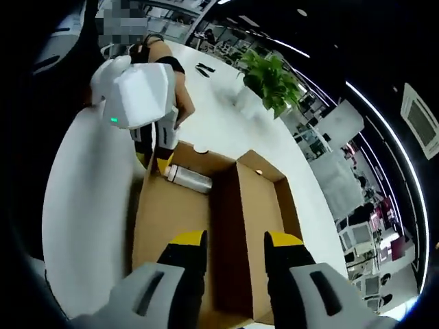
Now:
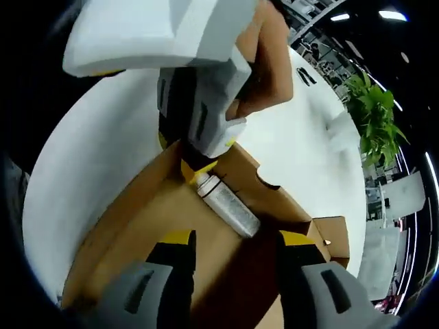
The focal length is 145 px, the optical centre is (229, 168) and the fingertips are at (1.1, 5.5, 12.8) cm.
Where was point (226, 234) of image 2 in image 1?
[196, 197]
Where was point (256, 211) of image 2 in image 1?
[205, 172]
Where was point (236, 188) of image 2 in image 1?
[187, 165]
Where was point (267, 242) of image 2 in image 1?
[225, 188]
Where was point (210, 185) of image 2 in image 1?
[173, 171]
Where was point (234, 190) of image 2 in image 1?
[187, 167]
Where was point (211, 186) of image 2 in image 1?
[174, 172]
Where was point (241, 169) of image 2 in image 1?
[186, 152]
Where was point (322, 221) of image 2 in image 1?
[243, 158]
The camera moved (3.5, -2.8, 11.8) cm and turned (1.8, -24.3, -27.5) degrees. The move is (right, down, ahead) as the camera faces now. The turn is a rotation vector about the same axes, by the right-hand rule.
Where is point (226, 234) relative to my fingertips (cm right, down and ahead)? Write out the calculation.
Match in image 1: (196, 197)
Lens distortion: too large to triangulate
Estimated depth: about 18.1 cm
Right of the camera: about -0.4 cm
Down from the camera: about 9.0 cm
Offset = (right, down, depth) - fingertips = (-0.4, 9.0, 18.1) - (1.1, 5.5, 12.8) = (-1.5, 3.5, 5.3) cm
Between the fingers? no
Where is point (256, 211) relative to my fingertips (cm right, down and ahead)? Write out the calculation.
Match in image 1: (205, 172)
Lens distortion: small
Corrected for the turn = (205, 172) rotated by (-1.8, 24.3, 27.5) degrees = (265, 180)
Parallax in y = 180 - 211 = -31 px
Pixels from centre = 180 - 168 = 12 px
Depth = (focal length * move down - pixels from centre * move ahead) / parallax = (145 * (-2.8) - 12 * 11.8) / (-31) = (-406 - 141.6) / (-31) = -547.6 / (-31) = 17.7 cm
Right of the camera: about 3.5 cm
Down from the camera: about 5.5 cm
Offset = (right, down, depth) - fingertips = (3.5, 5.5, 17.7) - (1.1, 5.5, 12.8) = (2.4, 0.0, 4.9) cm
Between the fingers? no
